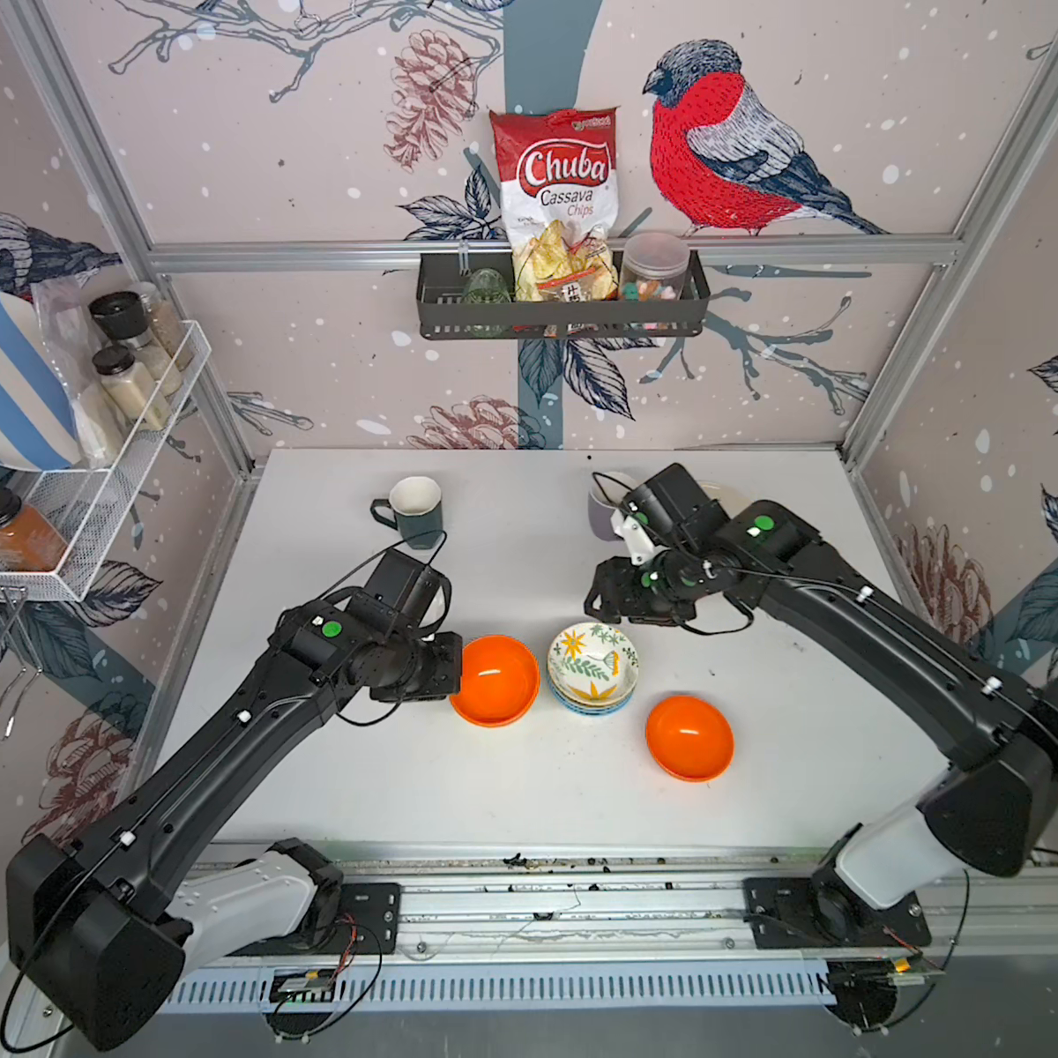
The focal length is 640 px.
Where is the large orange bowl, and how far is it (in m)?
(688, 739), 0.852 m
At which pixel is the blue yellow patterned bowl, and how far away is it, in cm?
(585, 708), 83.8 cm
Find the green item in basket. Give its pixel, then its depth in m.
(486, 284), 0.948 m
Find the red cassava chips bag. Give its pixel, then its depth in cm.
(558, 166), 80.4 cm
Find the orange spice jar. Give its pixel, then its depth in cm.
(12, 535), 62.1 cm
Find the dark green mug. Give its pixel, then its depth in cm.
(417, 503), 105.7 cm
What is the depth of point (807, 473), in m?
1.229
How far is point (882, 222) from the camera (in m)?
0.944
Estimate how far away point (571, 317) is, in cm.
88.0
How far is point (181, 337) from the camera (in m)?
0.882
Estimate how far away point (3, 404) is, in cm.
68.8
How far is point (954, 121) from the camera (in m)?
0.839
